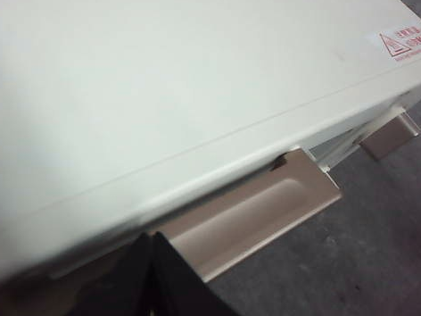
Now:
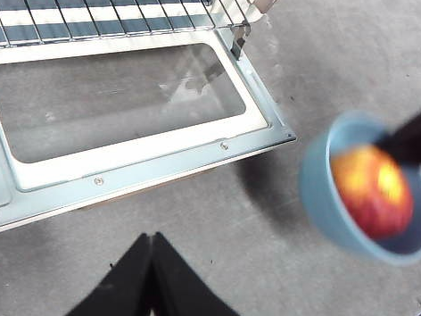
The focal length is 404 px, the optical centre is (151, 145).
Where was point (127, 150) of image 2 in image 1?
out of view
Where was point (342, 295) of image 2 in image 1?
out of view
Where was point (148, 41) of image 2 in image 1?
hidden
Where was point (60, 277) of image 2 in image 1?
out of view
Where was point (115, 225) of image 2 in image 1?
out of view
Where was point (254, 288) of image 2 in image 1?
out of view
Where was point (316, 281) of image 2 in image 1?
out of view
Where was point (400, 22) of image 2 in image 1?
out of view
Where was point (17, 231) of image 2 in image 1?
out of view
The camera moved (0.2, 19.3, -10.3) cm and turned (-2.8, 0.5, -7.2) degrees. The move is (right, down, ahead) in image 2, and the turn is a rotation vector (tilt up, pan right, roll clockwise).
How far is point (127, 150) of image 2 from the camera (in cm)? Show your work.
In image 1: out of view, so can't triangulate
Estimated depth ≈ 31.9 cm
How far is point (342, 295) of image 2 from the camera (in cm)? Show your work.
In image 1: out of view, so can't triangulate
Estimated depth ≈ 38.1 cm
